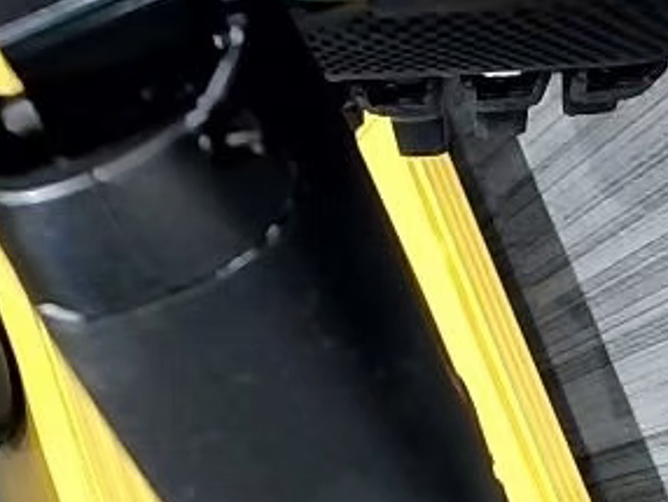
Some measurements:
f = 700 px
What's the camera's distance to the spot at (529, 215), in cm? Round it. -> About 86 centimeters from the camera.
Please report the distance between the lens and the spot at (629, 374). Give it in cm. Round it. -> 76 centimeters from the camera.
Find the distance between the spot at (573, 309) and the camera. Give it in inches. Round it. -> 32 inches from the camera.
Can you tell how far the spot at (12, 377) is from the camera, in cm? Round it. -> 60 centimeters, roughly.
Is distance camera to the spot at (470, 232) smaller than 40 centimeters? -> no
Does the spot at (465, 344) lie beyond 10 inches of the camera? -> yes
